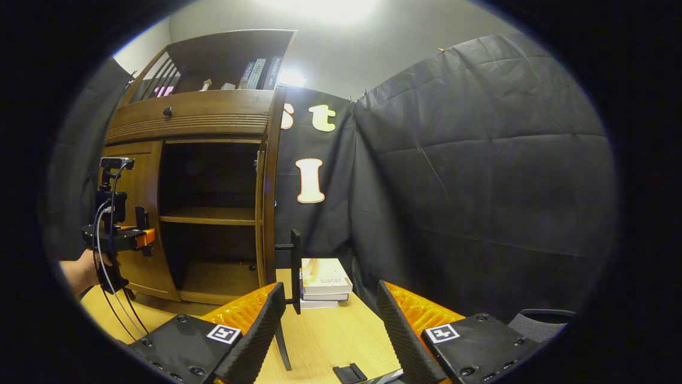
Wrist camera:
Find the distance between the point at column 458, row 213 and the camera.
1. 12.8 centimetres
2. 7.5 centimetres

1.

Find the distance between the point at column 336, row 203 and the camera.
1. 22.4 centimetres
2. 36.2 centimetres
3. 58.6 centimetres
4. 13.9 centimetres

1.

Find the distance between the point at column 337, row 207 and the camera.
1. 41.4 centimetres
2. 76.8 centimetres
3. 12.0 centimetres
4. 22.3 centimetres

4.

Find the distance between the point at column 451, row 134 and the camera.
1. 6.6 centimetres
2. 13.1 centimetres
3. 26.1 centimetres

2.

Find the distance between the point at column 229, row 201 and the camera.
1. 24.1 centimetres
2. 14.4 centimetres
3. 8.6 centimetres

2.

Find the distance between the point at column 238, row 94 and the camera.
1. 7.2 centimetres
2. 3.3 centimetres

1.

